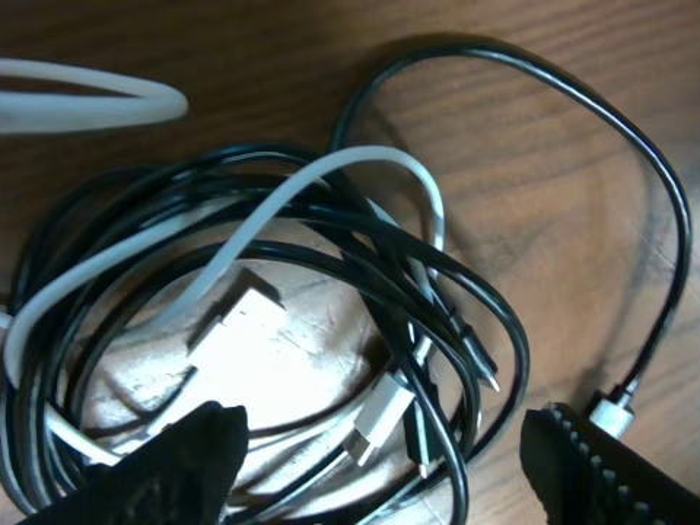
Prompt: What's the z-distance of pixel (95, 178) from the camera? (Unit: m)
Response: Roughly 0.113 m.

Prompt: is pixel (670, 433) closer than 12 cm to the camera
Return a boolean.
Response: False

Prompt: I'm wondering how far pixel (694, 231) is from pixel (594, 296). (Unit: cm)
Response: Close to 5.2 cm.

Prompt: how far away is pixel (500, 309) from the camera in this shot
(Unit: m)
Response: Roughly 0.125 m from the viewpoint.

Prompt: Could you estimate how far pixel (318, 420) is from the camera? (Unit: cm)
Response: Its depth is about 14.6 cm.

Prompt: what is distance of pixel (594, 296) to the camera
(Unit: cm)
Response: The depth is 16.6 cm.

